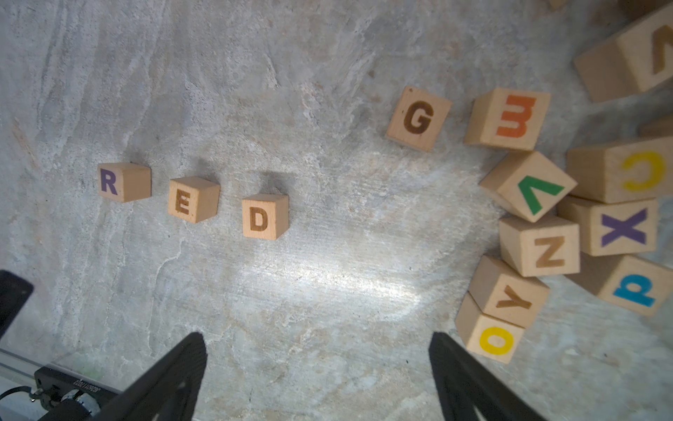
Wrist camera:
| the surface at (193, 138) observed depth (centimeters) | 22.0 |
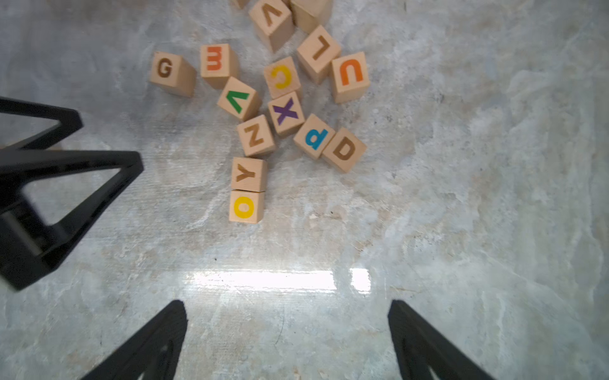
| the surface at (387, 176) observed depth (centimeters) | 22.5 |
